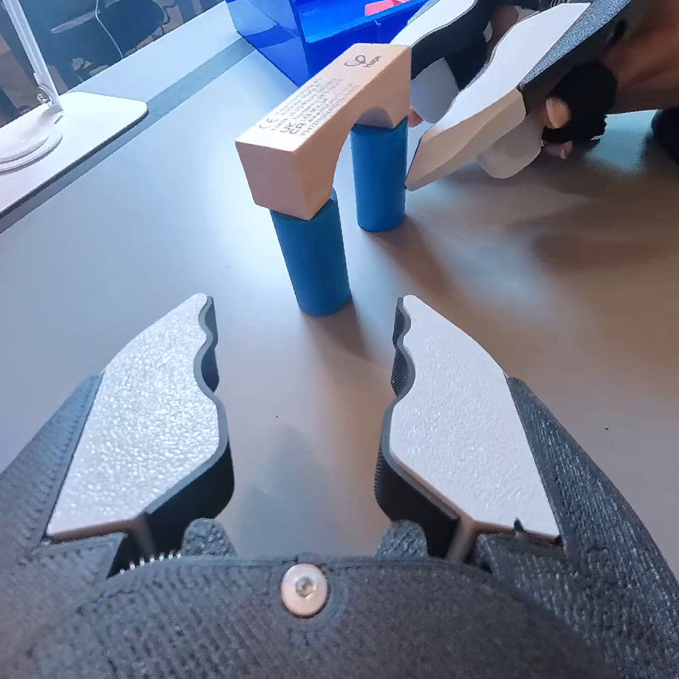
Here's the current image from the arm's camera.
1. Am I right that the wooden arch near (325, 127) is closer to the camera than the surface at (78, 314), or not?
Yes.
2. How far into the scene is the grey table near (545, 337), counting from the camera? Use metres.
The camera is 0.185 m from the grey table near (545, 337).
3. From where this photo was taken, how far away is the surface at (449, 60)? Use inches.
Around 8.9 in.
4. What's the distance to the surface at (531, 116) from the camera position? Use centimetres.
I'd say 18.6 cm.
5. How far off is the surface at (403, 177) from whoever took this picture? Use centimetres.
About 21.2 cm from the camera.
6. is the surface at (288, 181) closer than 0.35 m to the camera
Yes.
